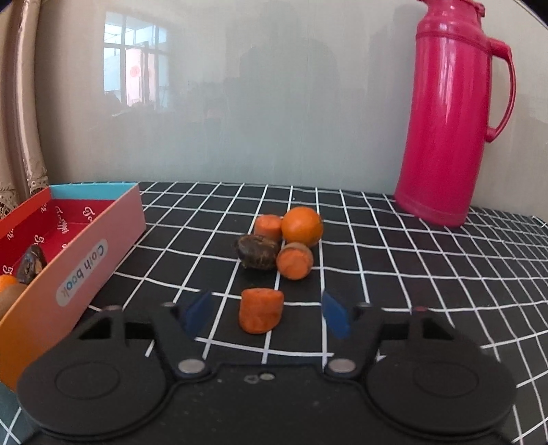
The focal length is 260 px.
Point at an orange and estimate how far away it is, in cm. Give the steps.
Position in the image: (301, 223)
Edge pixels: (281, 221), (323, 230)
Span in pixels = √((323 - 281)² + (230 - 221)²) = 43 px
Real span ≈ 4.1 cm
Depth = focal length · real span / span in pixels = 260 · 4.1 / 43 = 24.8 cm
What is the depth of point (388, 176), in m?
0.414
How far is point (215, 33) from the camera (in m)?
0.324
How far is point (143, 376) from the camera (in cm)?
4.8
